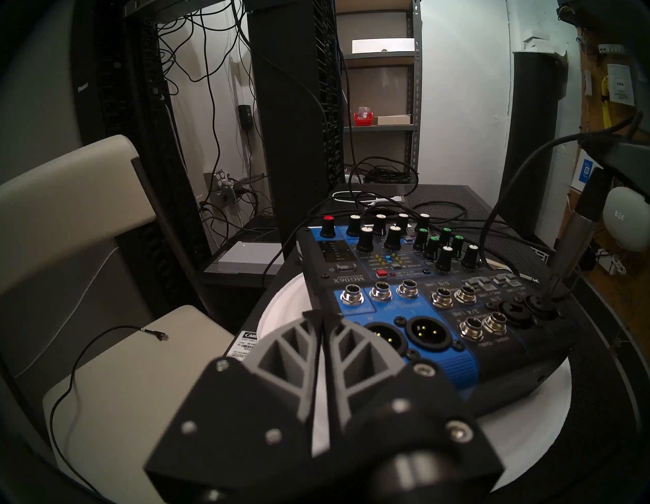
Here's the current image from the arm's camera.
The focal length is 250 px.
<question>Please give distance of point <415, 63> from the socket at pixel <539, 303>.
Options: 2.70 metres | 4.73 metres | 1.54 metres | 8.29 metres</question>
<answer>1.54 metres</answer>
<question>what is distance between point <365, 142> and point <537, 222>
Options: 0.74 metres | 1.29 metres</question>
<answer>1.29 metres</answer>
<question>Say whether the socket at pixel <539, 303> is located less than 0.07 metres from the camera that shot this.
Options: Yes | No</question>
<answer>No</answer>
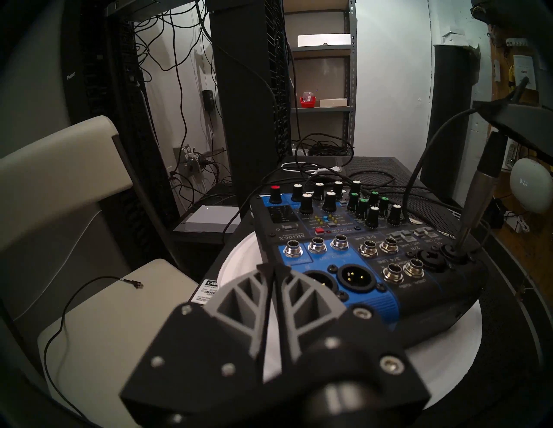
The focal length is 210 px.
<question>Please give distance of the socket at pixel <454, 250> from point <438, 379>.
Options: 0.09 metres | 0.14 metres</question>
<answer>0.09 metres</answer>
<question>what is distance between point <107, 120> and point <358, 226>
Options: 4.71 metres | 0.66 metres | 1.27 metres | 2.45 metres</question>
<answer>0.66 metres</answer>
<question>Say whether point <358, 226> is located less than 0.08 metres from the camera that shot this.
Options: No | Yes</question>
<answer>No</answer>
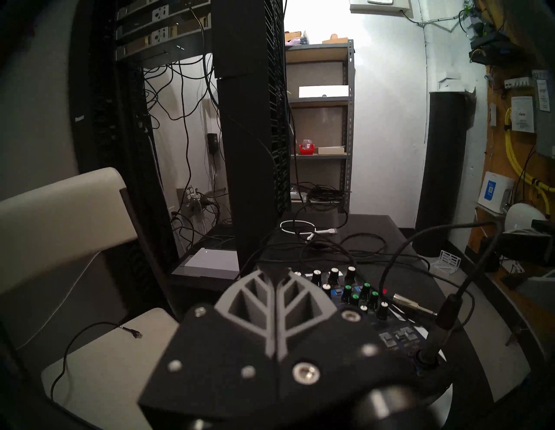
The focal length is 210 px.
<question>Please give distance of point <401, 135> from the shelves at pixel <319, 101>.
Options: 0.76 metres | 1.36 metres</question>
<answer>0.76 metres</answer>
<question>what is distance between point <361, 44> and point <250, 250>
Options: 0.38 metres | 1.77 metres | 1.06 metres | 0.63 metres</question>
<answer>1.77 metres</answer>
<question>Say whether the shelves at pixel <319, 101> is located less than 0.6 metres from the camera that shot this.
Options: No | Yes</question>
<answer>No</answer>
